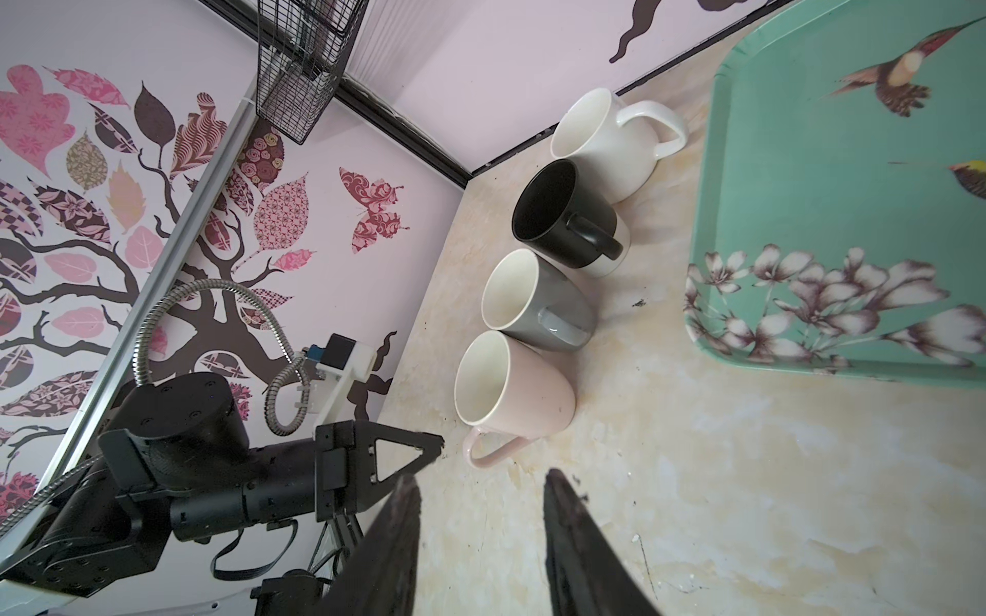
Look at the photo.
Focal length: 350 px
Question: If the black mug at (566, 221) stays put, which way does the teal tray at (837, 272) go to reach it, right or left? Format: JSON
Answer: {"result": "left"}

Question: Along the horizontal axis of the image, is the white mug at (614, 148) left or right of the teal tray at (837, 272)? Format: JSON
Answer: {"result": "left"}

Question: To bring the grey mug at (535, 306) to the teal tray at (837, 272), should the robot move it toward the left or the right side of the image? Format: JSON
Answer: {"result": "right"}

